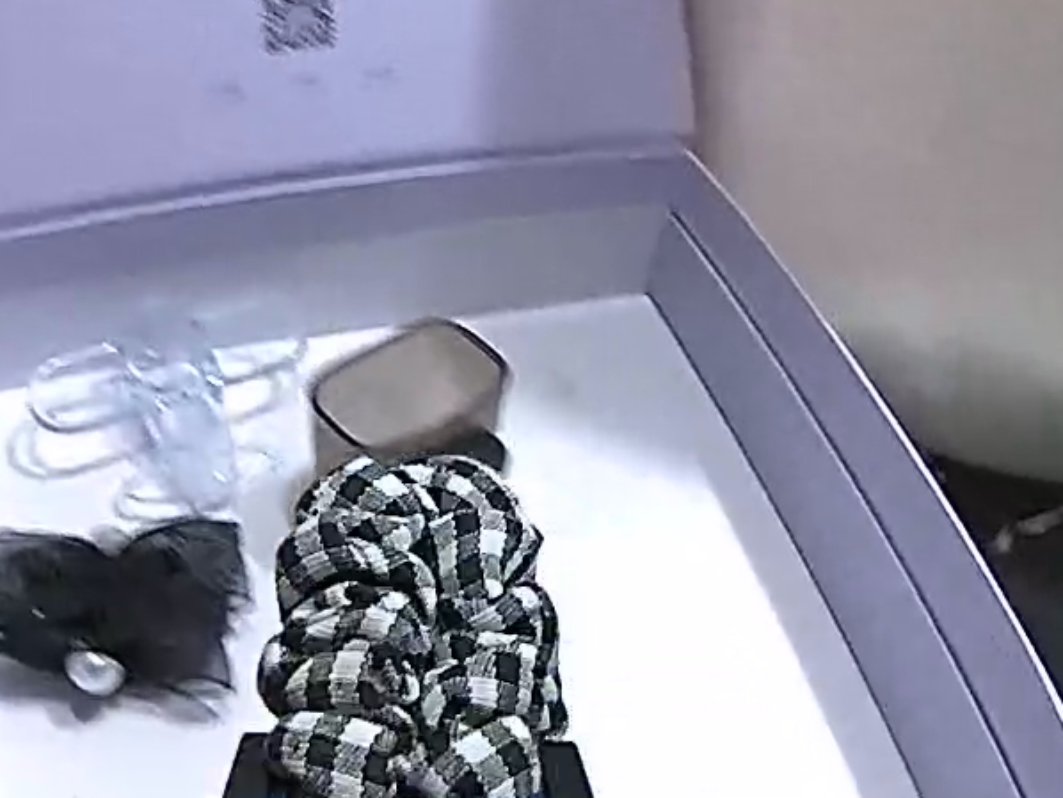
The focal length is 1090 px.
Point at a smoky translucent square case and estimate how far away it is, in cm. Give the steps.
Position in the image: (413, 390)
Endpoints: (310, 399), (505, 391)
Apparent size = sqrt((505 - 310)**2 + (399 - 391)**2) = 195 px
Real size ~ 4.4 cm
Distance = focal length * real size / apparent size = 1090 * 4.4 / 195 = 24.6 cm
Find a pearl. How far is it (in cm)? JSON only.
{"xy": [95, 670], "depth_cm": 22.6}
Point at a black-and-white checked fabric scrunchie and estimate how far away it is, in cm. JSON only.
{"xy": [413, 710], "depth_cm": 11.0}
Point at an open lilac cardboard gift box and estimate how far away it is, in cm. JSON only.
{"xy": [919, 603], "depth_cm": 22.4}
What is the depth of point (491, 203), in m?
0.297
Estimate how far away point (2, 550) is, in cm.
23.2
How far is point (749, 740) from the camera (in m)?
0.238
